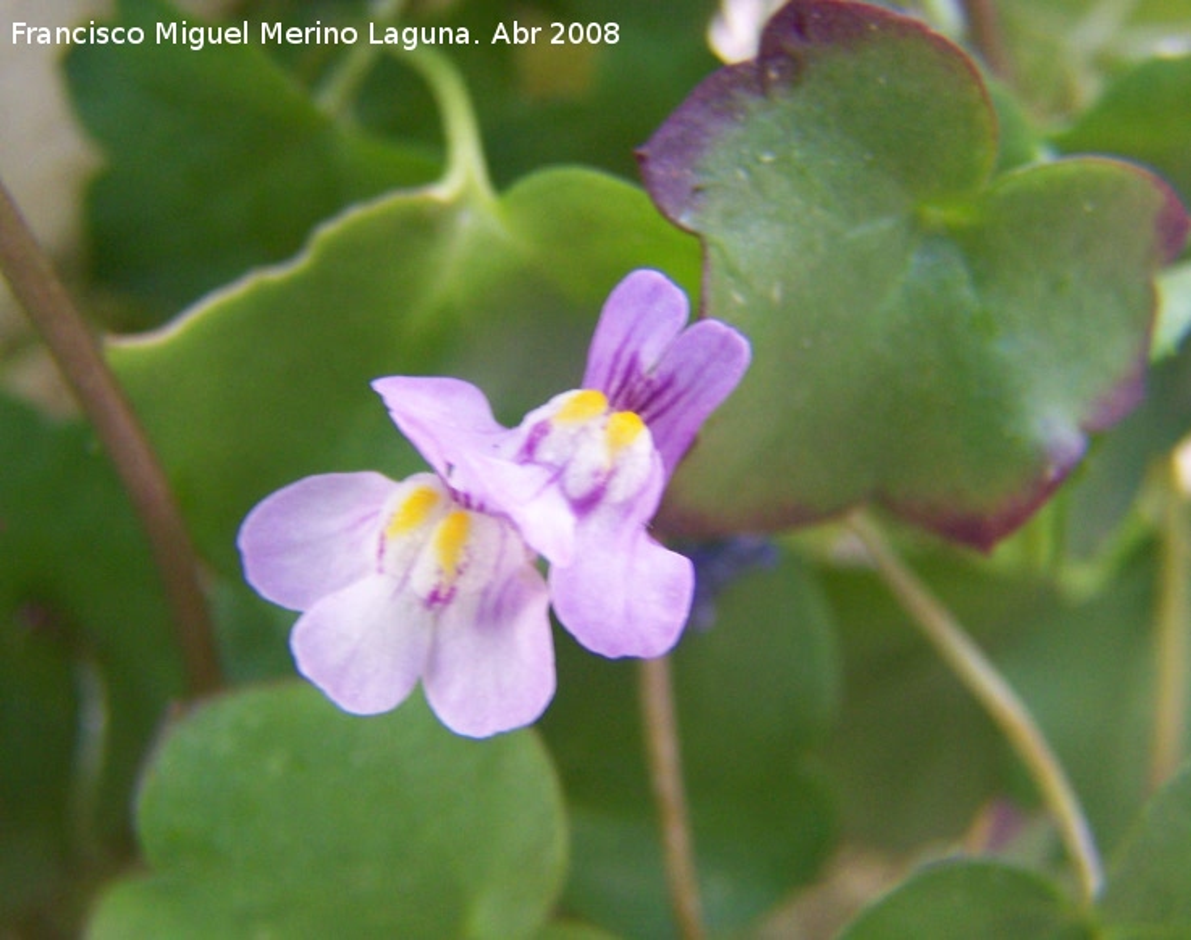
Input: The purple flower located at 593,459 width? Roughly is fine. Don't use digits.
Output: one centimetre
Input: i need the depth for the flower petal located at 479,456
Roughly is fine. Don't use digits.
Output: five centimetres
